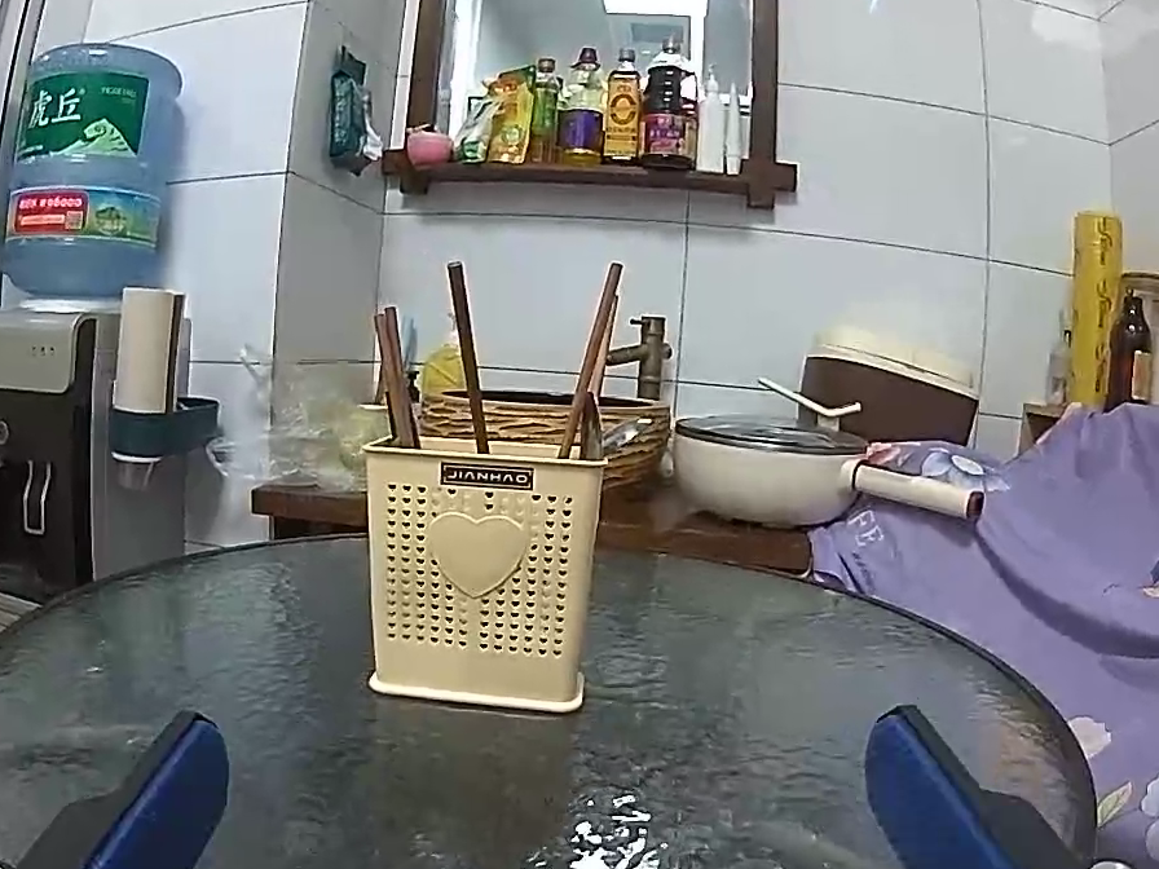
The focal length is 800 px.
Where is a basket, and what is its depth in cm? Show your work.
Location: (483, 548)
Opposite edges: (371, 561), (588, 582)
Span in pixels = √((588 − 371)² + (582 − 561)²) = 218 px
Real span ≈ 13.1 cm
Depth = focal length × real span ÷ span in pixels = 800 × 13.1 ÷ 218 = 48.1 cm
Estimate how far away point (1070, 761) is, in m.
0.40
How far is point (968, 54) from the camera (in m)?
1.27
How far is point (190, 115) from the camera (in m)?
1.13
